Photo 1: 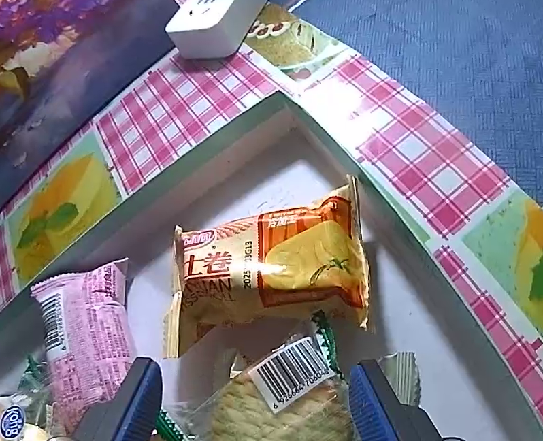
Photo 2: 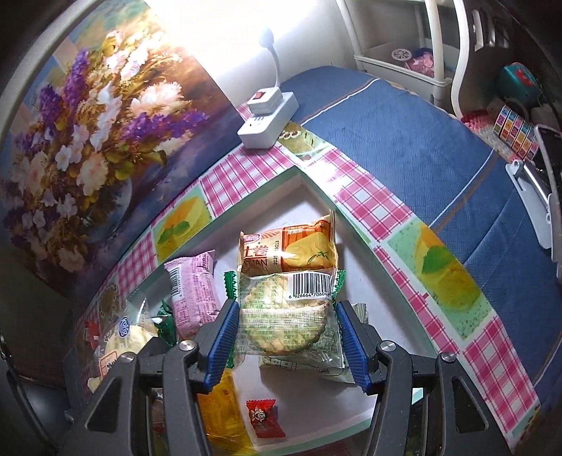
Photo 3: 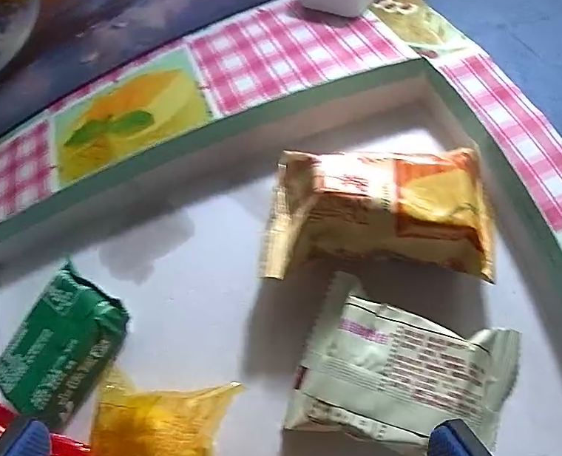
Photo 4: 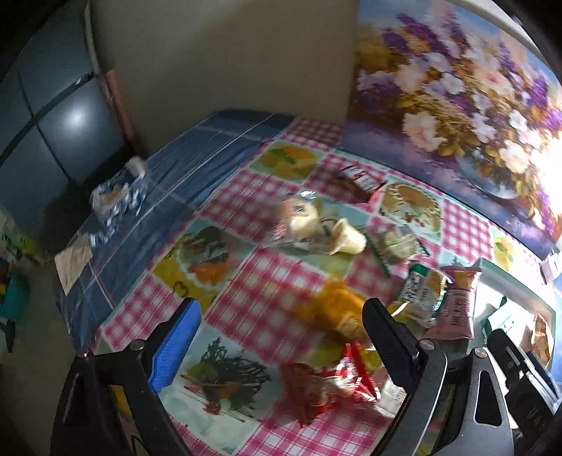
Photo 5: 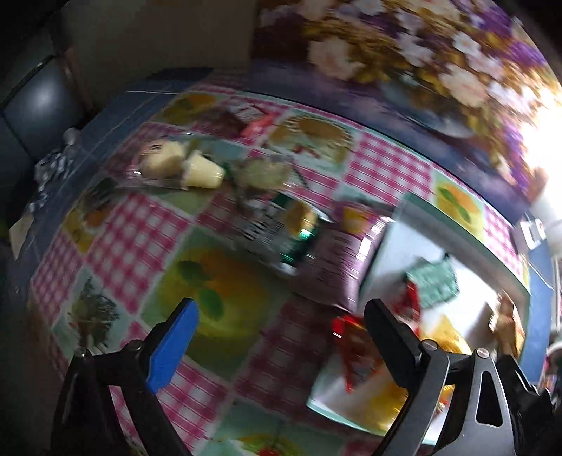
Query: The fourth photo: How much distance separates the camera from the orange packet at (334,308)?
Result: 19.7cm
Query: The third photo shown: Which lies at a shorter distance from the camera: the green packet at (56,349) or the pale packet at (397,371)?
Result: the pale packet
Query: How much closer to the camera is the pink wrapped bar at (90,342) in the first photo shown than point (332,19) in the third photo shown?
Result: 11.7cm
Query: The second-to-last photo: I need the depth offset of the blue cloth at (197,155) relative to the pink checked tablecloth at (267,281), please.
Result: 18.2cm
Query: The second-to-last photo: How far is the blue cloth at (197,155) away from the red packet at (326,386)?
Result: 49.2cm
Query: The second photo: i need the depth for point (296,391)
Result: 15.3cm
